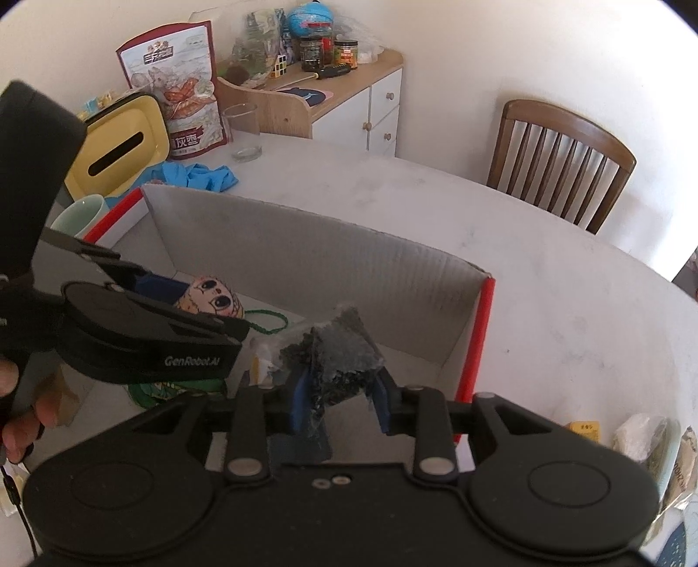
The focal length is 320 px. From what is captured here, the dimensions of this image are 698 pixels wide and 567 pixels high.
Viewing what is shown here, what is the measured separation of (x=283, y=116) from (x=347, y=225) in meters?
0.413

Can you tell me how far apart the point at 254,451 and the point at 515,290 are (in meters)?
0.305

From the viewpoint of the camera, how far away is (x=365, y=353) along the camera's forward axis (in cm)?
13.9

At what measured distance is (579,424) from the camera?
7.08 inches

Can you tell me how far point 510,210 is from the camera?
372 mm

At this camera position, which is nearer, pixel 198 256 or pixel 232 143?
pixel 198 256

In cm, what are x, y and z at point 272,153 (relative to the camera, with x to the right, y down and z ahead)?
(-10.6, -22.0, 45.7)

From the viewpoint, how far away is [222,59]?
0.514m

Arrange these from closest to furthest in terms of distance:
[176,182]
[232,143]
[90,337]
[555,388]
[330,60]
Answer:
[90,337] < [555,388] < [176,182] < [232,143] < [330,60]

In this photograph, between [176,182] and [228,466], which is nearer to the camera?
[228,466]

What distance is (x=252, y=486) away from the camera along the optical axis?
51 mm

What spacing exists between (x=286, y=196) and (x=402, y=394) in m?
0.336

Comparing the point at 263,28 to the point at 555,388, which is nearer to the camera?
the point at 555,388

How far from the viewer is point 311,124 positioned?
0.491 meters

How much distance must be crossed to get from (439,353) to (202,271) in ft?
0.730

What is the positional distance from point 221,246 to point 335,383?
0.549 ft

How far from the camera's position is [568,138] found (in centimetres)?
70.9

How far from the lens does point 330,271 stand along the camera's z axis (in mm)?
218

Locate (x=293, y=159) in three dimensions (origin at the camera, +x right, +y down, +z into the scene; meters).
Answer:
(-0.071, -0.202, 0.443)

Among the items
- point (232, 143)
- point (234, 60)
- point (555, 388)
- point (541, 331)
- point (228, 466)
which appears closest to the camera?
point (228, 466)

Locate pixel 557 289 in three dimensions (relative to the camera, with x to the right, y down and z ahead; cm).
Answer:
(23.2, -0.9, 29.5)

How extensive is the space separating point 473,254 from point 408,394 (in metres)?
0.262

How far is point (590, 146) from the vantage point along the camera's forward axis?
0.659m
